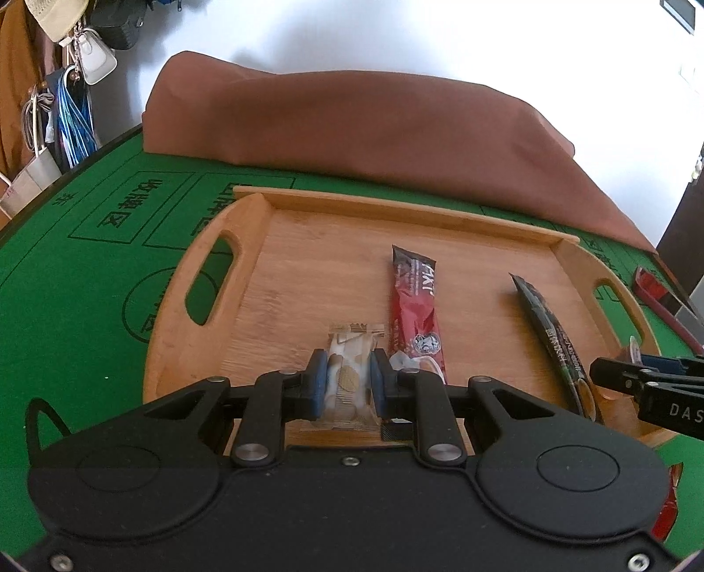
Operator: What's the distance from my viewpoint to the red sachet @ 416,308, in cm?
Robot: 20.4
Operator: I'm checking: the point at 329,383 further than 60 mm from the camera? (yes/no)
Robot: Yes
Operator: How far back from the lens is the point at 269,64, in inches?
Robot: 28.2
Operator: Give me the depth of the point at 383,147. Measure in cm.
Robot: 38.1
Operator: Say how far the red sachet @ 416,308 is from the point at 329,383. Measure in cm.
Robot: 9.5
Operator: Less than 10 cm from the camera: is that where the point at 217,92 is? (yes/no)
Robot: No
